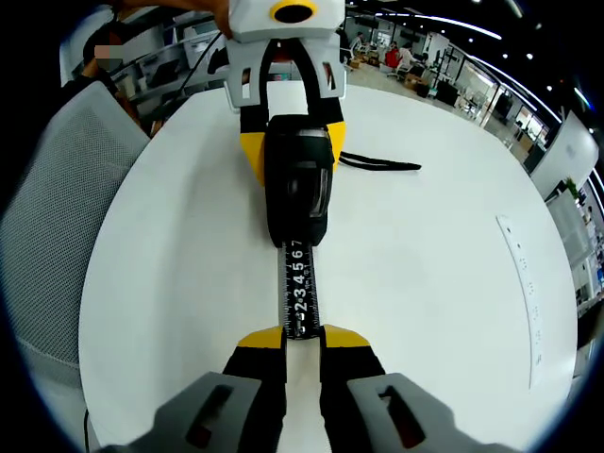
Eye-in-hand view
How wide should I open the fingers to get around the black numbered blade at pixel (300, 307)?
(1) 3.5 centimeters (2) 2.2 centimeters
2
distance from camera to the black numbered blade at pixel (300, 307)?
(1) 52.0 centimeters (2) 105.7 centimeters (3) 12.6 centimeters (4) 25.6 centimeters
3
